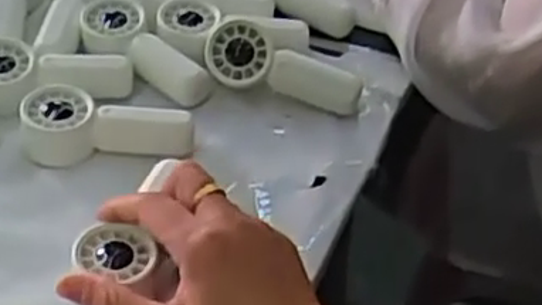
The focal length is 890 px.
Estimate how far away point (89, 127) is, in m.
0.573
